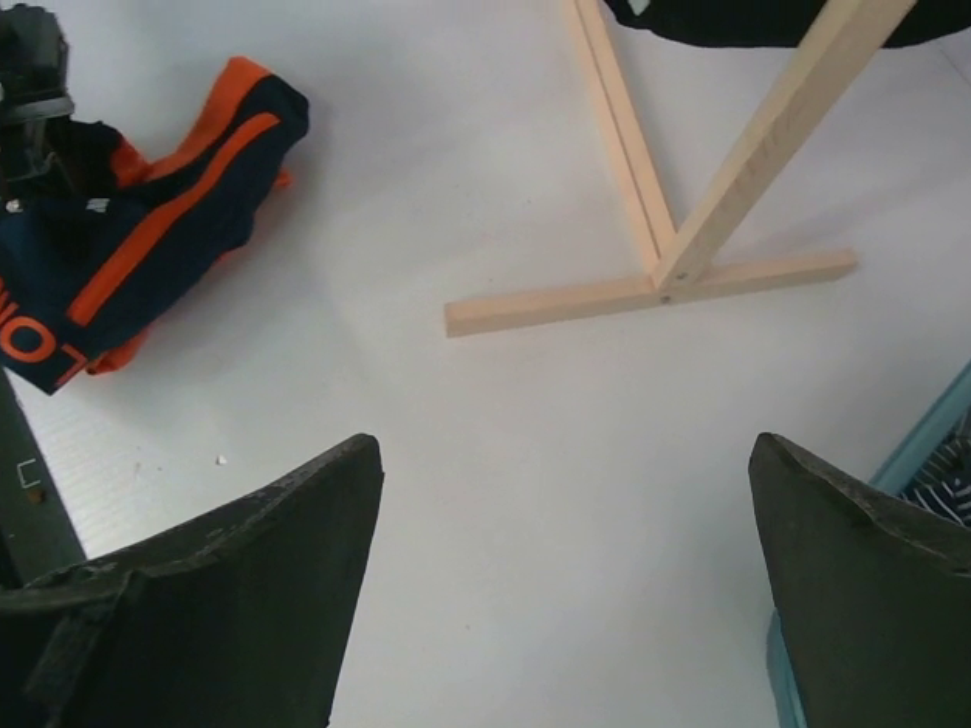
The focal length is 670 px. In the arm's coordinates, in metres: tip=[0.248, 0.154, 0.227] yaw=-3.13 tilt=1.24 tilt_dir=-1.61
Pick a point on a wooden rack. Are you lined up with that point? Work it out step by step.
Wooden rack: pixel (748, 169)
Going straight down, the gripper lands at: (504, 544)
Error right in the picture ~ 0.094 m
Error up in the picture ~ 0.149 m
Picture right, in the arm's axes = (cos(yaw), sin(yaw)) = (cos(-3.13), sin(-3.13)) = (-1.000, -0.012)
Picture up, in the arm's axes = (-sin(yaw), cos(yaw)) = (0.012, -1.000)
Move = error right * picture right + error up * picture up = 0.094 * (-1.000, -0.012) + 0.149 * (0.012, -1.000) = (-0.092, -0.150) m
Target = tip + move = (0.248, 0.154) + (-0.092, -0.150) = (0.156, 0.004) m
Length of the move = sqrt((-0.092)**2 + (-0.150)**2) = 0.176 m
Lined up (within 0.02 m)? 0.176 >= 0.02, so no
